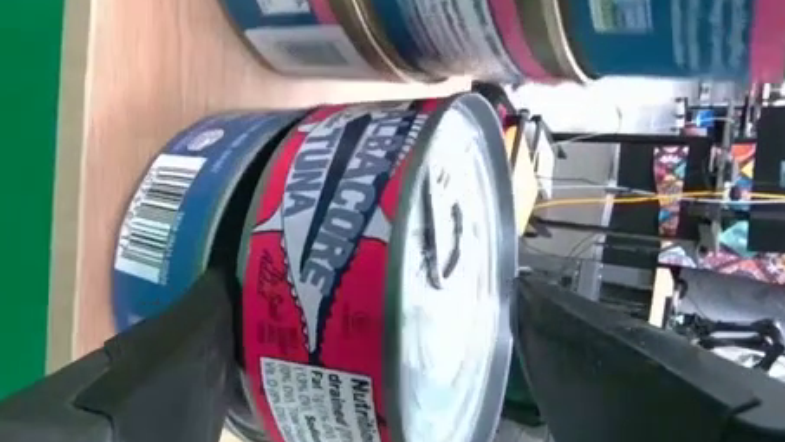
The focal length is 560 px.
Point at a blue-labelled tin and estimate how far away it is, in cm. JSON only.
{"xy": [174, 200], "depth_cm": 11.8}
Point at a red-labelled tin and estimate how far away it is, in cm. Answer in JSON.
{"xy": [376, 297], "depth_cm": 9.0}
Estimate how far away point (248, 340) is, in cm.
10.3
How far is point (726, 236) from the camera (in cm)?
241.8
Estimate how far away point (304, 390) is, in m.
0.099
